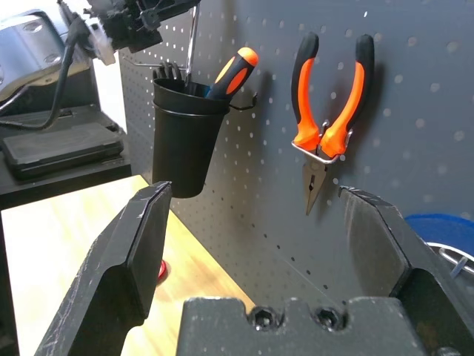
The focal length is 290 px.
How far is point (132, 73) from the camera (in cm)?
61.7
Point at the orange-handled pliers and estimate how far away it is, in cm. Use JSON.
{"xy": [329, 142], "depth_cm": 23.9}
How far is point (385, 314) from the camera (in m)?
0.061
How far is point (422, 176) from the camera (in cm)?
21.0
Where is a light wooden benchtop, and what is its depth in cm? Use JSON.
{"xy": [49, 233], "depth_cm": 54.0}
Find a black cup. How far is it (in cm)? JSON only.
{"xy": [188, 120], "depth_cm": 28.9}
